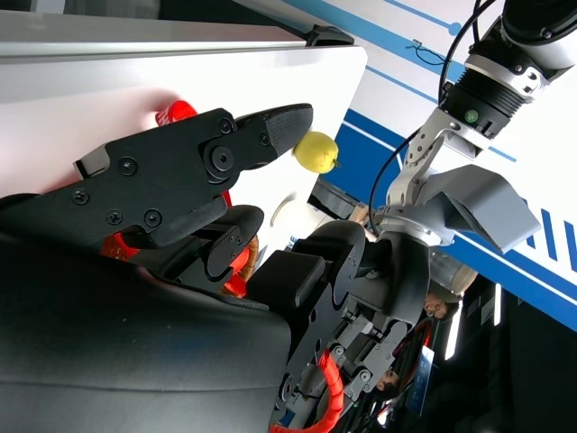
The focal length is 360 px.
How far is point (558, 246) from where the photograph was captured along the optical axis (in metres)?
1.035

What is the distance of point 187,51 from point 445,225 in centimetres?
25.6

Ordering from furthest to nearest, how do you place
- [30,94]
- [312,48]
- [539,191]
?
[539,191] → [312,48] → [30,94]

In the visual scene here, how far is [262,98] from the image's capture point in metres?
0.376

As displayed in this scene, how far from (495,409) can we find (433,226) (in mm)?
3942

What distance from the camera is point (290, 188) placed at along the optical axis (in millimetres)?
637

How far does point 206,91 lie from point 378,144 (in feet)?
3.299

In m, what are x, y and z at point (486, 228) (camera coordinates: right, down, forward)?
(0.129, 0.006, 0.233)

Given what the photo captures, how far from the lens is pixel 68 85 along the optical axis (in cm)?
18.3

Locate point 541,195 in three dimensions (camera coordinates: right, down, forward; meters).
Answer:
(0.719, -0.068, 1.010)

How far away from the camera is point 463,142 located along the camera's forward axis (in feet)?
1.106

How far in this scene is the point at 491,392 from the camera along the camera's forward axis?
348.5 cm

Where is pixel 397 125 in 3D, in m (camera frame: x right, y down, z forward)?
(0.343, -0.301, 1.146)

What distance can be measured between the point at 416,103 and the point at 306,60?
31.02 inches

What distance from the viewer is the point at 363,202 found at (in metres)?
1.303

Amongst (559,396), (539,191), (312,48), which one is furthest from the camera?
(559,396)

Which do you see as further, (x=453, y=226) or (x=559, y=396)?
(x=559, y=396)

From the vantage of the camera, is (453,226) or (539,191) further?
(539,191)

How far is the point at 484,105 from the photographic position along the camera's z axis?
32.4 centimetres

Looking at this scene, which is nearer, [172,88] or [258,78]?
[172,88]

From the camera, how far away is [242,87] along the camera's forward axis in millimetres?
330

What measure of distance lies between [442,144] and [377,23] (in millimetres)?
895

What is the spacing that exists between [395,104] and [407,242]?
0.904 m
